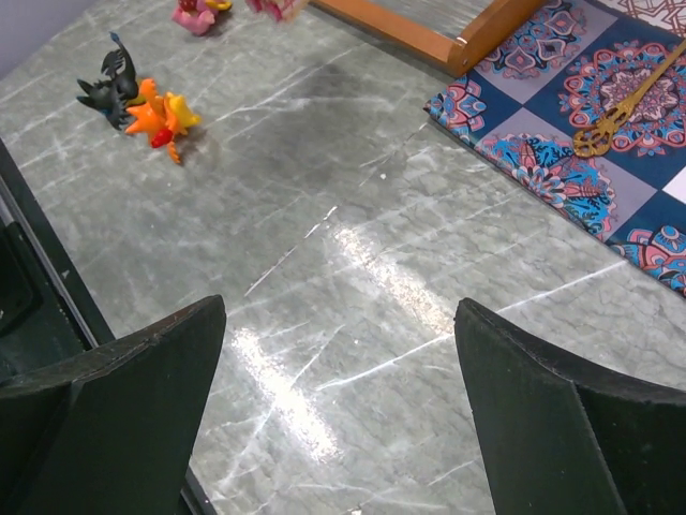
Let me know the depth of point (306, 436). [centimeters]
approx. 28.4 centimeters
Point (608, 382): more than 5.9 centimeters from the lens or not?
yes
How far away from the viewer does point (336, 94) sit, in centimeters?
approx. 39.3 centimeters
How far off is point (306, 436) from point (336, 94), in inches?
approx. 11.5 inches
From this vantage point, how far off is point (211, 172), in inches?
approx. 15.6 inches
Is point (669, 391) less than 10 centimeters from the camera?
yes
